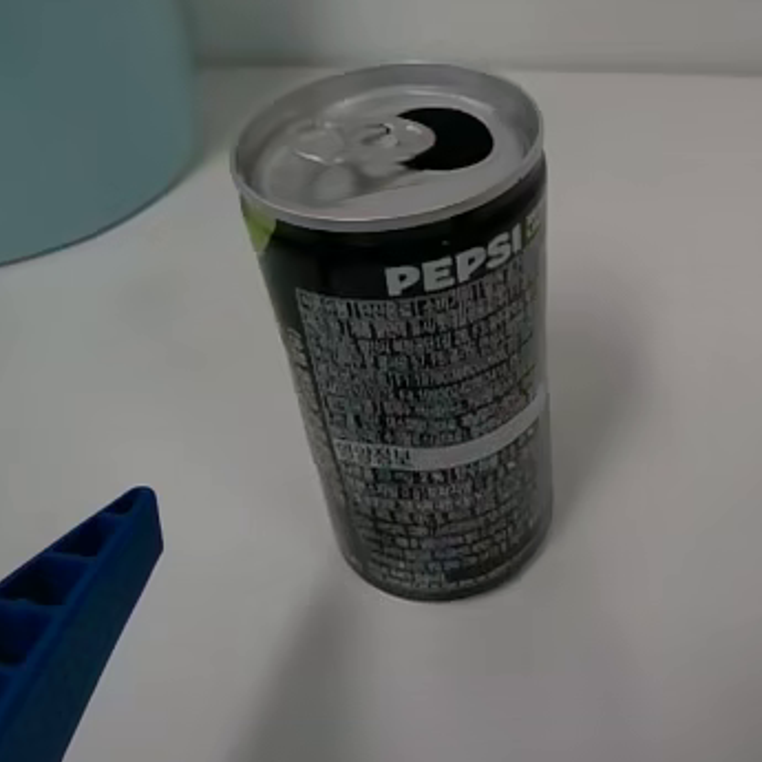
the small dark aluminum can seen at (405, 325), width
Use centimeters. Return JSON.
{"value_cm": 4.7}
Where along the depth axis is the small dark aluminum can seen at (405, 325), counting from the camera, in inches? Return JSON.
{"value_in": 5.5}
